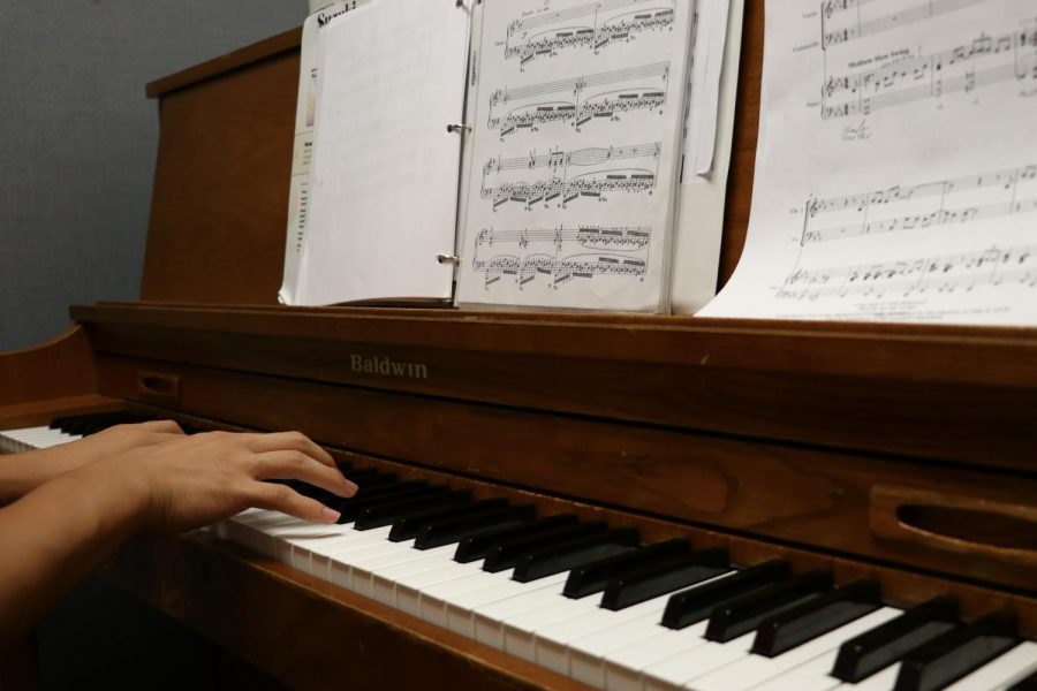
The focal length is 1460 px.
[request] The black piano key seen at 574,553 — depth, in centimeters? Tell me briefly.
[reply] About 76.7 cm from the camera.
[request] Need the farther of pixel 319,410 and pixel 979,17 from the camera. Answer in a sentence.
[reply] Pixel 319,410 lies farther out.
[request] Quick one: depth of pixel 670,205, in centimeters? Tell me briefly.
[reply] Close to 85.0 cm.
